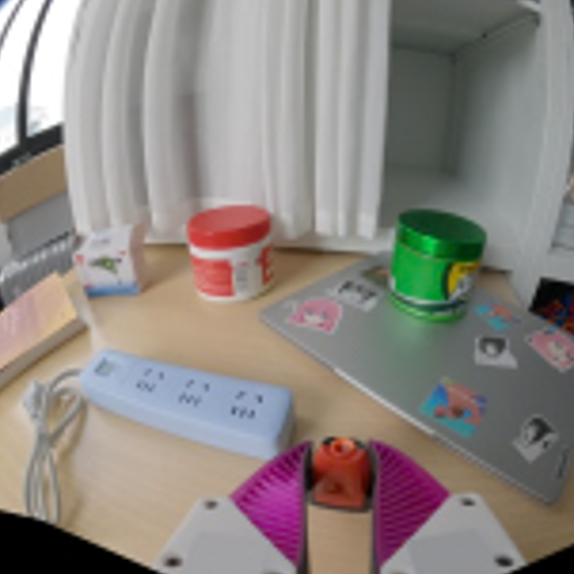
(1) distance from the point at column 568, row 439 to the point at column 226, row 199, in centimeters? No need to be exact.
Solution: ~48 centimeters.
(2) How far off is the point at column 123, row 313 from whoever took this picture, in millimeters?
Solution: ~378 millimeters.
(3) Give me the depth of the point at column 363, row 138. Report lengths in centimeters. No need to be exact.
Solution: ~35 centimeters.
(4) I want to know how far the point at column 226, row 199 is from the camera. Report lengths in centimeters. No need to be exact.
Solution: ~45 centimeters.
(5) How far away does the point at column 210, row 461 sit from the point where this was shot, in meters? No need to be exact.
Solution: ~0.21 meters.
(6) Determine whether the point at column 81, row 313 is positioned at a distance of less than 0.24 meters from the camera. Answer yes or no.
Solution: No.
